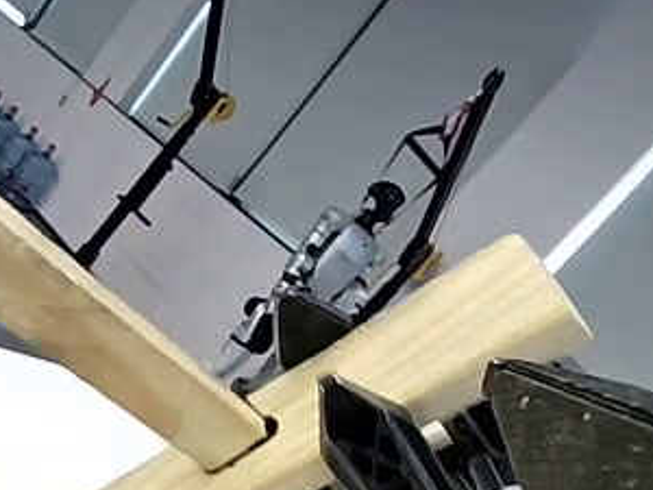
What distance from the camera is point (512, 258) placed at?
21.7cm

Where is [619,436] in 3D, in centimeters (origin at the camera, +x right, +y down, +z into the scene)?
(3.0, 2.0, 7.5)

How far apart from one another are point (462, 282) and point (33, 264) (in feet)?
0.424

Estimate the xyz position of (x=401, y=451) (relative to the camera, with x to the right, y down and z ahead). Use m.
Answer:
(0.022, 0.062, 0.200)

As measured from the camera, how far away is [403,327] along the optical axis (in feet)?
0.711

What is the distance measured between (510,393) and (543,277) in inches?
4.72

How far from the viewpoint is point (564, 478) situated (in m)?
0.083

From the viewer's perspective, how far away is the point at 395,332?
0.714 ft

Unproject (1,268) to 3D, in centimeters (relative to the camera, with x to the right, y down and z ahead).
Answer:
(-8.5, 0.6, 16.2)

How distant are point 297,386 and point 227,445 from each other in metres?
0.032

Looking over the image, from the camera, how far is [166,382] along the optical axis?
0.196 m

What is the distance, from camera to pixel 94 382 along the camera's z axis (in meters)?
0.187

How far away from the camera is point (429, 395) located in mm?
205

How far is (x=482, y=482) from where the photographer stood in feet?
0.803

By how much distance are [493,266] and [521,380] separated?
12.5 centimetres

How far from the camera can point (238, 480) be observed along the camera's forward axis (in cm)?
21.8
